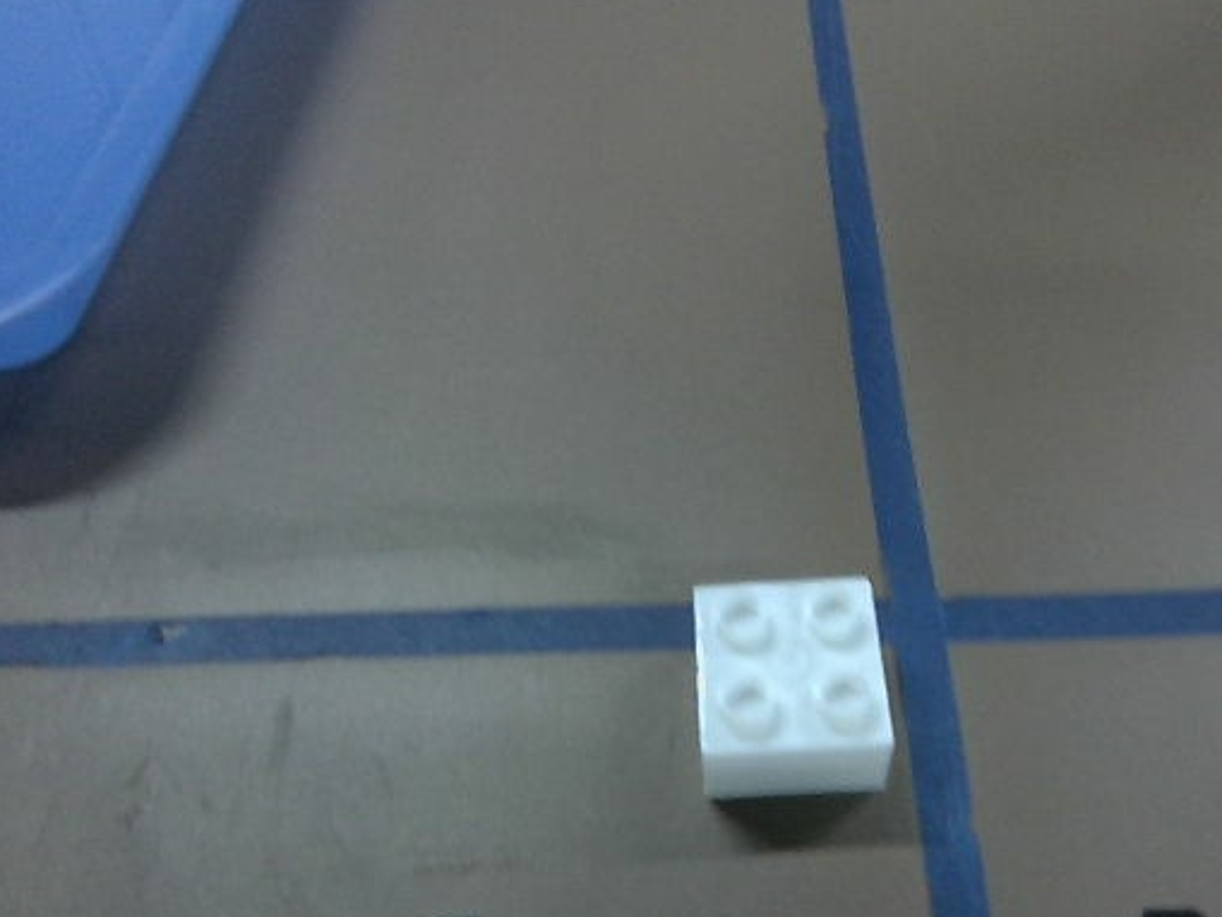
Judging by the image, how wide do you think the small white studded plastic brick at (793,675) is in cm? Round it. Reply in plain English.
=> Probably around 3cm.
Depth estimate for the small white studded plastic brick at (793,675), please. Measure in cm. Round it. Reply in plain English.
=> It's 19cm away.
